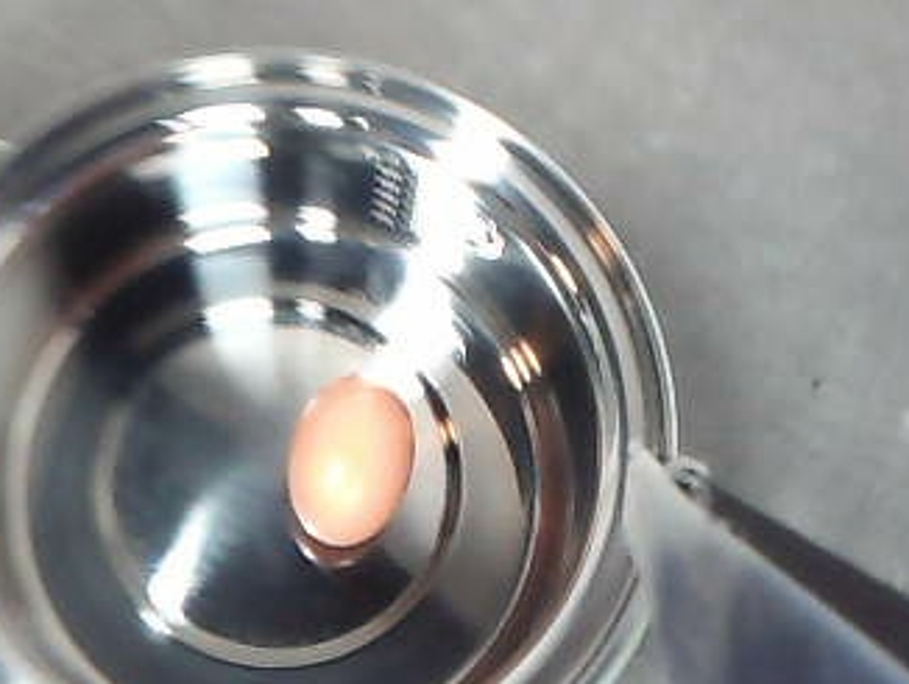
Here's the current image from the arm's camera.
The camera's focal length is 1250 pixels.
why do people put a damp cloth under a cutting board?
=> It keeps the board from sliding around while you chop.
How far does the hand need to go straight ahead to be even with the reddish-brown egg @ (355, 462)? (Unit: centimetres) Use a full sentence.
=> The approach-axis offset between the TCP and the reddish-brown egg @ (355, 462) is 23.5 centimeters.
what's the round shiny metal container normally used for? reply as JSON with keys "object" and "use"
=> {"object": "round shiny metal container", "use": "holding, mixing or preparing food"}
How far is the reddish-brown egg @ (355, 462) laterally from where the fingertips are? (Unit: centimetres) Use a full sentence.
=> Measured left/right from the fingertips, the reddish-brown egg @ (355, 462) sits 2.0 centimeters right.
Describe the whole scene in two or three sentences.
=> A single brown egg sits in the bottom of a shiny, round metal container, which shows bright reflections on its inner walls. The container rests on a plain grey surface. Part of what looks like a gripper finger reaches in from the lower right, next to the rim.
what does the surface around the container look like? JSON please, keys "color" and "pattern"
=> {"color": "grey", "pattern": "mostly plain, slightly mottled"}
